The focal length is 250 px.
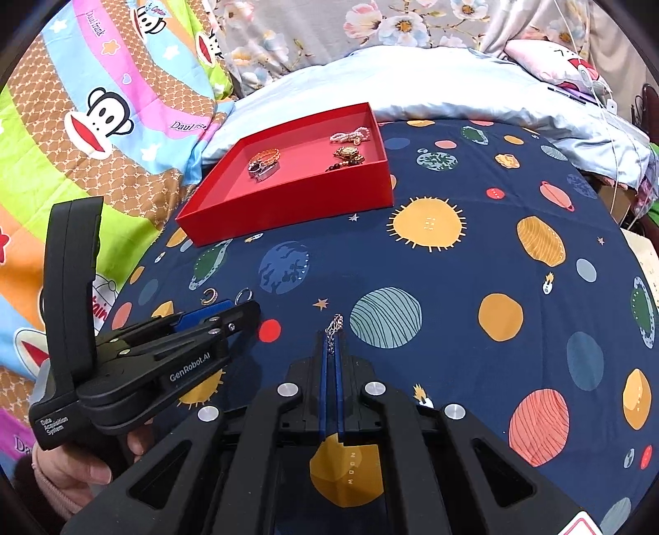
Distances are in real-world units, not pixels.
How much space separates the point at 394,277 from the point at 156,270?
30.6 centimetres

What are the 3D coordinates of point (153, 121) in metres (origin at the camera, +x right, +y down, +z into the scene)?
(-0.465, -0.408, 0.453)

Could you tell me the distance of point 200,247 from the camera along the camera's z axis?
28.6 cm

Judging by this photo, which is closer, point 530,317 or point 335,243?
point 530,317

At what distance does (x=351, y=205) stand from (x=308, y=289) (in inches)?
3.55

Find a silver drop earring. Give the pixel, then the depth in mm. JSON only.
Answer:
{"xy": [336, 323], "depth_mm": 175}

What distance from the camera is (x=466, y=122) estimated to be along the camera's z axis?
0.321m

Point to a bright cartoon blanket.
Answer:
[82, 144]

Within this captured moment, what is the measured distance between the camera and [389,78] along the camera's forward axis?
1.639 feet

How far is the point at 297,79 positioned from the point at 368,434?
110.9 centimetres

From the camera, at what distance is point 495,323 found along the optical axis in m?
0.139

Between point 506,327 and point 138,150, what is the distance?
2.314 feet

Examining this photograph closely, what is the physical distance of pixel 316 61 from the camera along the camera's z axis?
84.6 centimetres

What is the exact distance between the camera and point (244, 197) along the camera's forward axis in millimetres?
226

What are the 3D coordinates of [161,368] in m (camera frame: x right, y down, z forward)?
(-0.071, 0.038, 0.084)

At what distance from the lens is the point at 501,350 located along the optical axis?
127mm

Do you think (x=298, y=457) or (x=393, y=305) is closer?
(x=298, y=457)

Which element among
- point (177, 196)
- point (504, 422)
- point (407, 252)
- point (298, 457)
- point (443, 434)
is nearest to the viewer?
point (443, 434)

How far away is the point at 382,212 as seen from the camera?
229 mm
